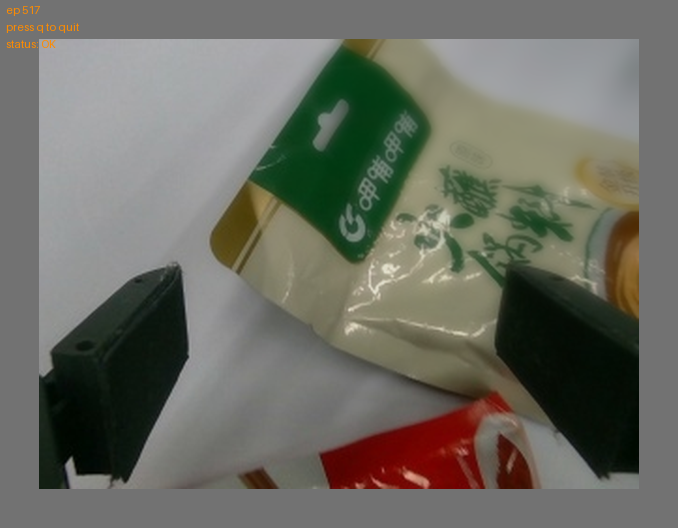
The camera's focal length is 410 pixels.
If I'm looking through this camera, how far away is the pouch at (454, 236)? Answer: Around 5.8 inches.
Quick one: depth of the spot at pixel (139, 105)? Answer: Depth: 6.8 inches.
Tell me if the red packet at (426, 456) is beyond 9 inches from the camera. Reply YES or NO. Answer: NO
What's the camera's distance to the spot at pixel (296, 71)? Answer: Its depth is about 7.2 inches.
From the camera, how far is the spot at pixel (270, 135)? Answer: Approximately 6.7 inches.
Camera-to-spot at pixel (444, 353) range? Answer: Close to 5.1 inches.
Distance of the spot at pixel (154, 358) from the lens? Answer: Roughly 3.0 inches.
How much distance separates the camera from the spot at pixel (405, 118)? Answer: Roughly 6.4 inches.
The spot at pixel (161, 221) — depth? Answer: About 6.0 inches from the camera.
